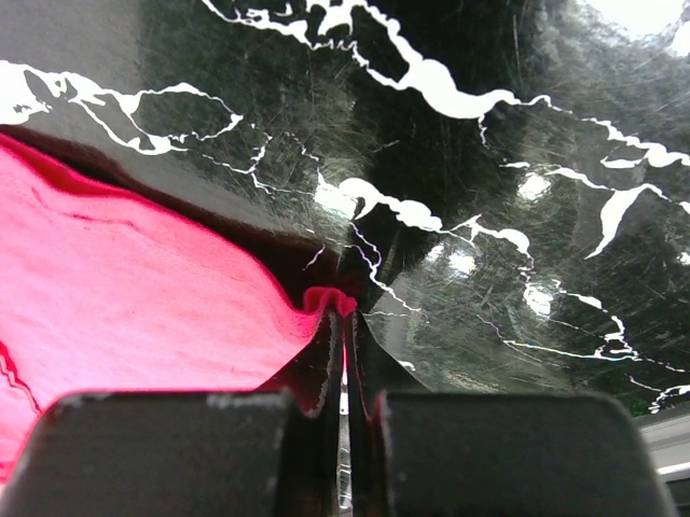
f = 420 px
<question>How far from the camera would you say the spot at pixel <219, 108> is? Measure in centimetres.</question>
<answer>10.1 cm.</answer>
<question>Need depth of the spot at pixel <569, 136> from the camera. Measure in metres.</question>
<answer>0.087 m.</answer>
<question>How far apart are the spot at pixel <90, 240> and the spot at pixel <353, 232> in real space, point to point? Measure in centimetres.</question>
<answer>9.6 cm.</answer>
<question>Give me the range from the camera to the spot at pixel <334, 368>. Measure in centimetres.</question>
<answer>9.6 cm.</answer>
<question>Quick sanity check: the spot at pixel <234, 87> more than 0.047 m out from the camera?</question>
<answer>Yes.</answer>
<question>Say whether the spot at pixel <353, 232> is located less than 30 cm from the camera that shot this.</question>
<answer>Yes.</answer>
